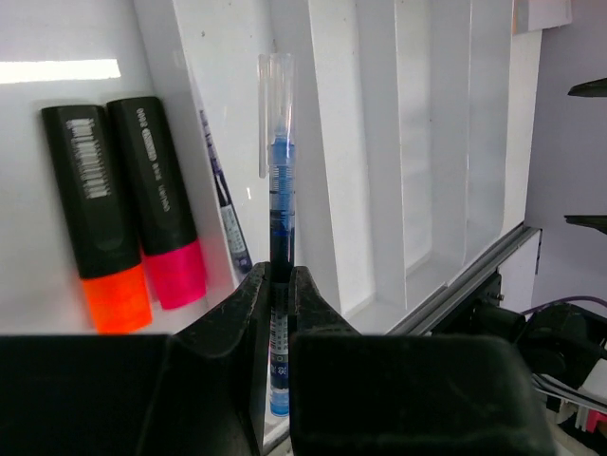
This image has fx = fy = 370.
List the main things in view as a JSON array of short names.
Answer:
["black gripper", "blue pen with clear cap", "highlighter with orange end", "highlighter with pink end", "pen lying in compartment", "white divided tray", "dark equipment with cables"]
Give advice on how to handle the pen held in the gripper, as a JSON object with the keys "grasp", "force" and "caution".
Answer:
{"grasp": "hold it across the barrel with both fingers", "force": "gentle but firm enough to stop it slipping", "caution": "avoid squeezing or knocking the clear plastic cap, and keep it clear of the tray dividers when moving"}
How far does the pink highlighter @ 161,223 lie from the point of view of this shot, in cm?
Answer:
17.8
Need depth of the orange highlighter @ 99,237 from the camera. I need it in cm.
Answer:
16.0
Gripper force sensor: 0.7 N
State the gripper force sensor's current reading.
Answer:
The gripper force sensor reads 0.7 N.
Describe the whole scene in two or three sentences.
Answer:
A black gripper holds a slim pen with a clear cap and blue parts above a white tray split into long compartments. Two black-bodied highlighters, one with an orange end and one with a pink end, lie side by side in the tray, and another pen lies in the next compartment. Dark equipment and cables can be seen at the right.
